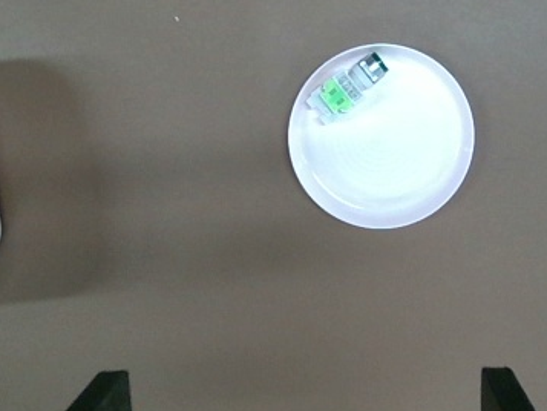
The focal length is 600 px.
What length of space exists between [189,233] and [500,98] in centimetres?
35.1

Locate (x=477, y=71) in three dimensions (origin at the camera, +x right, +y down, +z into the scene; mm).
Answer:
(203, -133, 564)

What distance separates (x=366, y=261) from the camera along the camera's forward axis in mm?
623

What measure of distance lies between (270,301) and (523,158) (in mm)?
304

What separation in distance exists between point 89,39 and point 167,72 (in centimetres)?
8.7

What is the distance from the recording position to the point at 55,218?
667 mm

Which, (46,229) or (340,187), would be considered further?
(46,229)

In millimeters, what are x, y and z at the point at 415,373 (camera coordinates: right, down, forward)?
(155, 181, 641)

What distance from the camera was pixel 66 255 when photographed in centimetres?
67.4

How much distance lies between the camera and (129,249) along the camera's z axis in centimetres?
66.2

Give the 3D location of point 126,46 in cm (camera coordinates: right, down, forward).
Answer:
(-14.9, -16.2, 61.5)

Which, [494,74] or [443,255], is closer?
[494,74]

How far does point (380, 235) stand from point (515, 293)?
0.509 ft

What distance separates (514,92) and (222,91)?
0.294 m

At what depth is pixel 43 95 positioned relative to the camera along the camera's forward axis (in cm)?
64.0

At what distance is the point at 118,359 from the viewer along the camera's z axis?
691 millimetres

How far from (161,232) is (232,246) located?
0.251ft

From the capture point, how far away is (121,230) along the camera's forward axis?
658 millimetres

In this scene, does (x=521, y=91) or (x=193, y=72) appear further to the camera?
(x=193, y=72)

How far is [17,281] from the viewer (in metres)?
0.690

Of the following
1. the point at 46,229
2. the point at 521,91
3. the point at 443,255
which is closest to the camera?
the point at 521,91

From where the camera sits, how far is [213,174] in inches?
24.77

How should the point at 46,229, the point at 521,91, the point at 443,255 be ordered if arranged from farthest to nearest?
the point at 46,229, the point at 443,255, the point at 521,91
